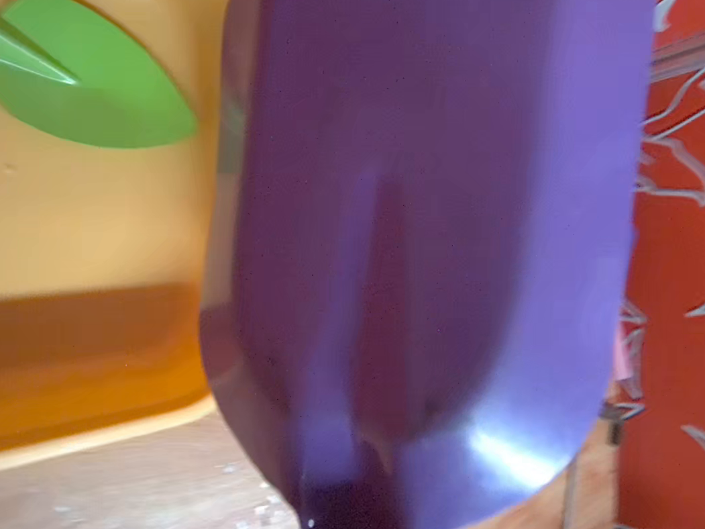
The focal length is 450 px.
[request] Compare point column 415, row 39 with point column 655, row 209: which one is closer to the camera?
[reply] point column 415, row 39
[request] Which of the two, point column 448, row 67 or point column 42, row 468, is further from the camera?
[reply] point column 42, row 468
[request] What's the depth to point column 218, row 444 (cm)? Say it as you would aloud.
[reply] thirty centimetres
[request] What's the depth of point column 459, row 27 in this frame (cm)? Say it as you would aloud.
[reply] six centimetres
